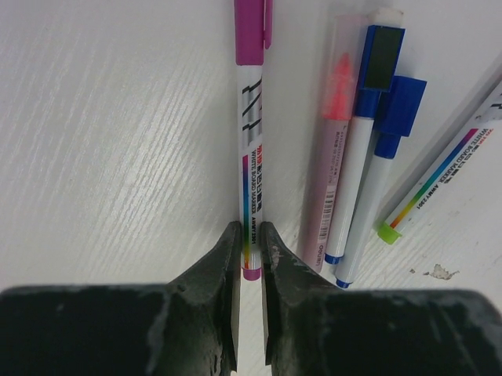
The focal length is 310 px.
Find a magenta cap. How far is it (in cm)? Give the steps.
Location: (253, 13)
Endpoints: (235, 32), (271, 32)
Size in pixels = 271 - 235 = 36 px
True size ~ 1.3 cm
Distance from the camera = focal length * true size / size in pixels = 310 * 1.3 / 36 = 11.2 cm
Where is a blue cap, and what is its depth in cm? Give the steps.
Location: (398, 106)
Endpoints: (381, 156), (407, 78)
Size in pixels = sqrt((407 - 381)**2 + (156 - 78)**2) = 82 px
True size ~ 3.3 cm
Distance from the camera = focal length * true size / size in pixels = 310 * 3.3 / 82 = 12.5 cm
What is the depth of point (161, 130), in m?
0.13
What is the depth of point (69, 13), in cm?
11.4
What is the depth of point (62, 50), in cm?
11.8
